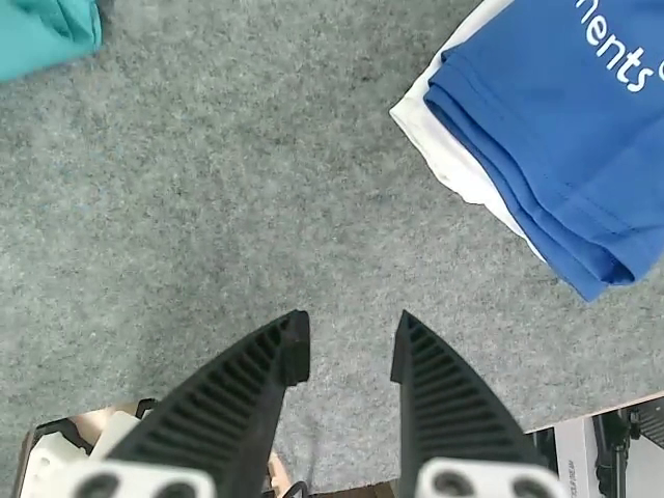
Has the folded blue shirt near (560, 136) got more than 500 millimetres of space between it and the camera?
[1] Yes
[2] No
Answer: 2
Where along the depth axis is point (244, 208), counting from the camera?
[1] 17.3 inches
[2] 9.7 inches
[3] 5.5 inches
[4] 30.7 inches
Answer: 2
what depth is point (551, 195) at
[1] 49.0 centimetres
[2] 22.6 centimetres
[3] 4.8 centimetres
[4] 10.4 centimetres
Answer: 2
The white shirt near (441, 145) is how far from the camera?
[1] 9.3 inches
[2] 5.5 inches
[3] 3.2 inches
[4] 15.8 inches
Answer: 1
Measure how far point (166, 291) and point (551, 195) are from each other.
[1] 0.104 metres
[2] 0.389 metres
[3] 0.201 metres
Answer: 3
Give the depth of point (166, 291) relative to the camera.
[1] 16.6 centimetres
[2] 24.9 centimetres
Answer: 2
